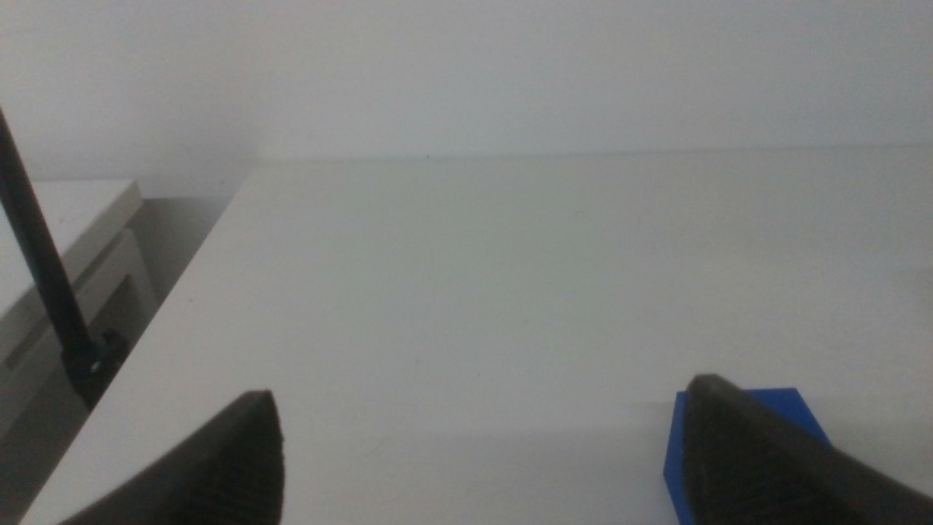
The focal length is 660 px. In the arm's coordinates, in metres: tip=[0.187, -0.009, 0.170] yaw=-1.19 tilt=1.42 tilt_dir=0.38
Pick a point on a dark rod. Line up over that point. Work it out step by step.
Dark rod: at (44, 245)
Going straight down, the gripper lands: below the picture
Gap right in the picture ≈ -0.261 m
Gap up in the picture ≈ 0.271 m
Picture right, in the arm's axes = (cos(yaw), sin(yaw)) = (cos(-1.19), sin(-1.19)) = (0.372, -0.928)
Picture up, in the arm's axes = (-sin(yaw), cos(yaw)) = (0.928, 0.372)
Move = gap right × picture right + gap up × picture up = -0.261 × (0.372, -0.928) + 0.271 × (0.928, 0.372) = (0.154, 0.343) m
Target = tip + move = (0.187, -0.009) + (0.154, 0.343) = (0.341, 0.334) m
Length of the move = √(0.154² + 0.343²) = 0.376 m
Already lined up (within 0.02 m)? 0.376 ≥ 0.02, so no
